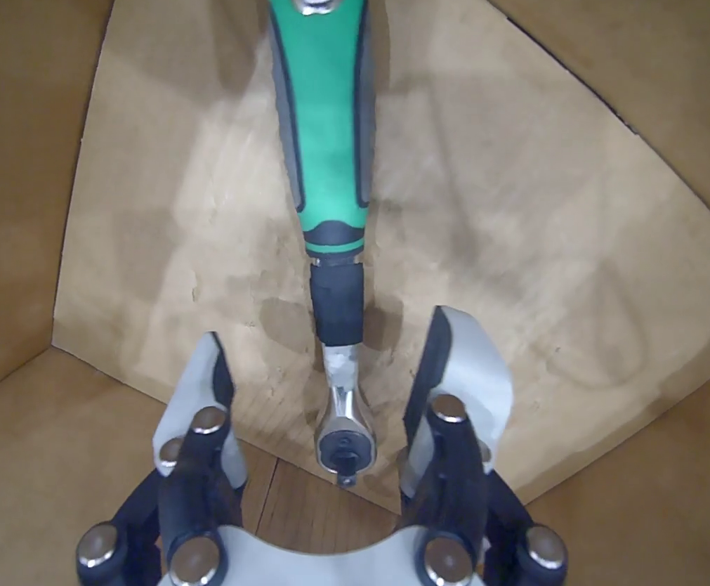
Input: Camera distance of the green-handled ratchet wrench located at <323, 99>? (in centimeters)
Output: Looks like 10.0 centimeters.
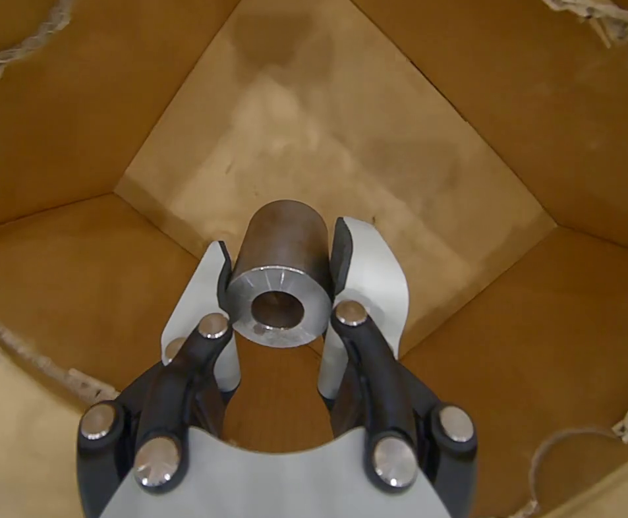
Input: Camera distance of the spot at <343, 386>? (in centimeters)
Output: Looks like 9.1 centimeters.
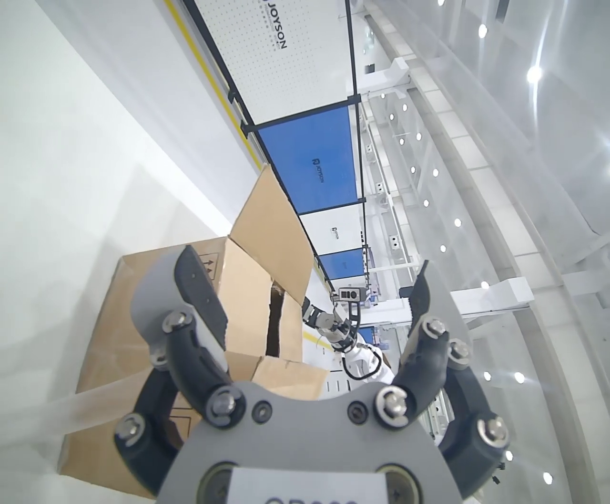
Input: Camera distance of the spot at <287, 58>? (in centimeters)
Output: Looks like 177.7 centimeters.
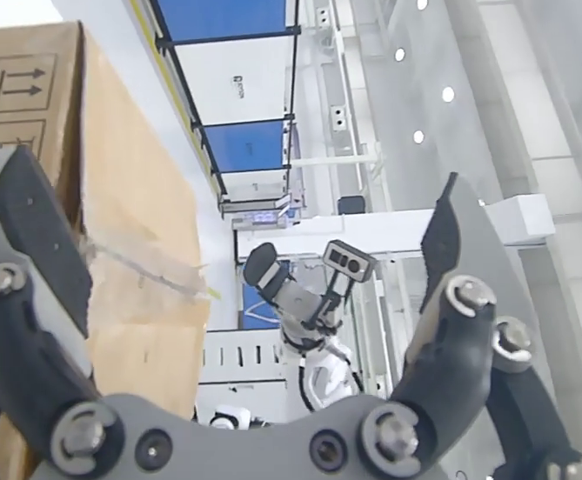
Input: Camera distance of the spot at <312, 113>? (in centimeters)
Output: Looks like 702.0 centimeters.
